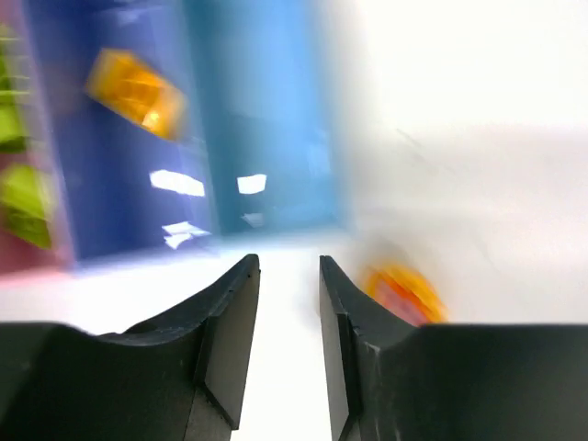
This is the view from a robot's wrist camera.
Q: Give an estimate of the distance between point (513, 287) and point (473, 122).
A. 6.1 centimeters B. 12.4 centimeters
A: B
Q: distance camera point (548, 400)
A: 3.0 centimeters
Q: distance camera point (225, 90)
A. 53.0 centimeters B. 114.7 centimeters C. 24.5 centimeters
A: C
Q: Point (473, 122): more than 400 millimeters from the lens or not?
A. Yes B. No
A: B
